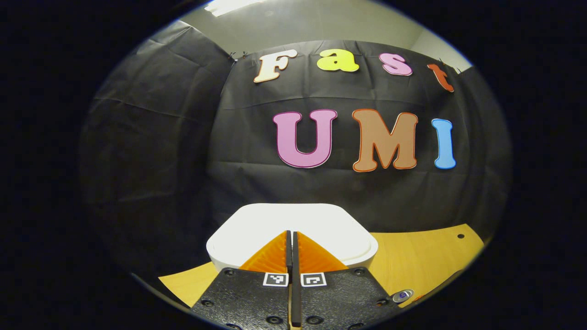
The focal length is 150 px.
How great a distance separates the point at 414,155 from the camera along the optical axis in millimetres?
473

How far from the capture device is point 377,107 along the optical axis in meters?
0.520

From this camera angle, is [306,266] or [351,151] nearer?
[306,266]

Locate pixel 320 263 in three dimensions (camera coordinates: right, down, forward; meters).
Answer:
(0.020, 0.084, 0.086)

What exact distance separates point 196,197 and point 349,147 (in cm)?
81.6

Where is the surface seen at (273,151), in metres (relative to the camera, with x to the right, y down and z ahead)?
(-0.097, -0.079, 0.697)

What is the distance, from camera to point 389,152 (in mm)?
514

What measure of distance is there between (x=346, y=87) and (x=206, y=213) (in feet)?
3.552

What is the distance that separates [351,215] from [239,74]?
117.8 centimetres

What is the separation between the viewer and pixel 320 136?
0.611m

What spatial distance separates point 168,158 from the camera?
0.466 metres

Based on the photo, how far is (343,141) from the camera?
58.0cm

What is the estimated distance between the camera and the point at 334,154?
59.9 centimetres

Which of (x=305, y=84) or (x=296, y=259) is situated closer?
(x=296, y=259)

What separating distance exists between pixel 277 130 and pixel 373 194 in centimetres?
55.9

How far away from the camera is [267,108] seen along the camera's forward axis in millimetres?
696
